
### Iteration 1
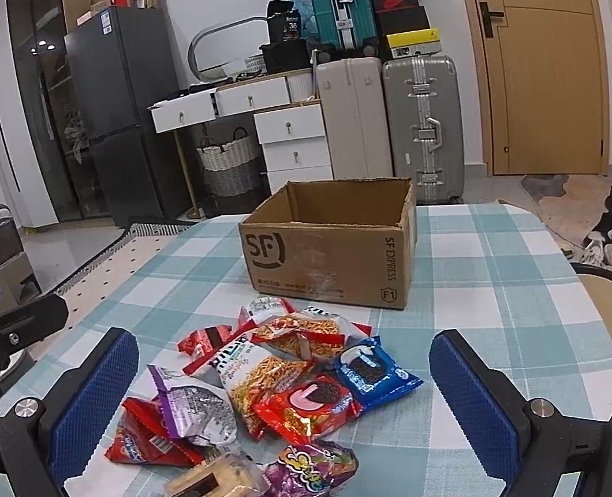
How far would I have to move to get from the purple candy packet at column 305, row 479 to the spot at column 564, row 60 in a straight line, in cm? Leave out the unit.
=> 259.6

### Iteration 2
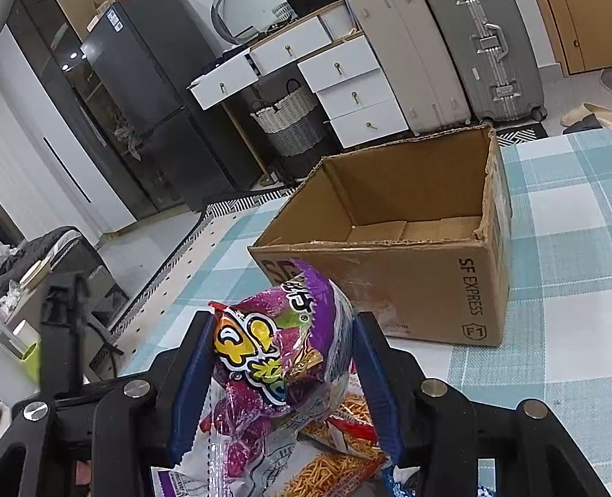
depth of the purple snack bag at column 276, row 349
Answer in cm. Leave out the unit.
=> 10.8
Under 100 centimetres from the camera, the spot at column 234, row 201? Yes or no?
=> no
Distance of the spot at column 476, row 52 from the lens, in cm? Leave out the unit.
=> 123.8
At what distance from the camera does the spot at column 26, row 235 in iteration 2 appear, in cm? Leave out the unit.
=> 285.5
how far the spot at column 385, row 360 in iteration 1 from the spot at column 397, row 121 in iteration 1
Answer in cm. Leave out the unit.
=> 158.9
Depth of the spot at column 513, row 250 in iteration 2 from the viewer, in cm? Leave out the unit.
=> 31.2
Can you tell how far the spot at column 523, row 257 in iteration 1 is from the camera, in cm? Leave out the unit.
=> 47.5
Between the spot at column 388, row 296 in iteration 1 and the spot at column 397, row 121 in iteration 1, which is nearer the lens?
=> spot at column 388, row 296 in iteration 1
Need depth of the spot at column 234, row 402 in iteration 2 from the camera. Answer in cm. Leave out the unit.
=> 10.3
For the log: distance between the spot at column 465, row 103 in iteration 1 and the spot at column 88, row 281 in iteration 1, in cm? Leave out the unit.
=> 253.2
